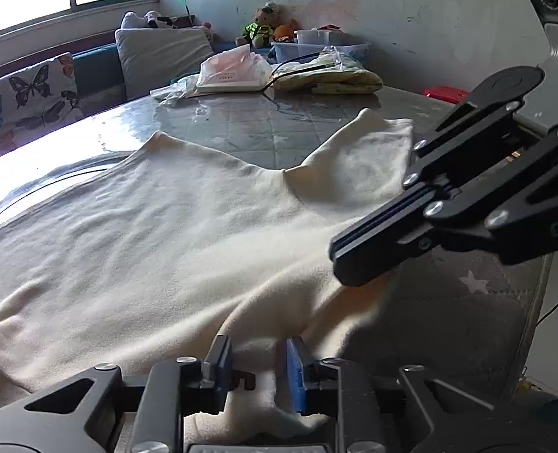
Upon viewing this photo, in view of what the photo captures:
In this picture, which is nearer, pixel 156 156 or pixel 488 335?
pixel 488 335

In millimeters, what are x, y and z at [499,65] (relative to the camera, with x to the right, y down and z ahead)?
(998, -746, 1348)

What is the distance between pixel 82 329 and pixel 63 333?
1.3cm

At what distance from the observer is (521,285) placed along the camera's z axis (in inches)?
8.56

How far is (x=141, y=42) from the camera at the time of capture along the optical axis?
183.3 cm

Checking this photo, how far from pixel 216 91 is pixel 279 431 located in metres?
0.610

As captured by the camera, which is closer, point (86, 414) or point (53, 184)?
point (86, 414)

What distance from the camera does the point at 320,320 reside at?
17.4 cm

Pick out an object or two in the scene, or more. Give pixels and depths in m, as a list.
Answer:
- table (237, 130): 0.467 m
- cream long-sleeved shirt (138, 244): 0.266 m

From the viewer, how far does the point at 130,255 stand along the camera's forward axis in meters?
0.255

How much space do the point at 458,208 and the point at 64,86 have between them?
1.988m

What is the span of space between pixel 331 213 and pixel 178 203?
13.3 cm

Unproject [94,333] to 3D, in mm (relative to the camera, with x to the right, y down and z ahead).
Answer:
(-106, 60, 188)

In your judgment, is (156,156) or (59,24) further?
(59,24)

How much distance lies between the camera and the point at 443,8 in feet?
4.562

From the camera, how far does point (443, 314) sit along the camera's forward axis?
0.202 metres

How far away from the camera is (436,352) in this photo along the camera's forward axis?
0.179m

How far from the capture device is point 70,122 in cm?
160.0
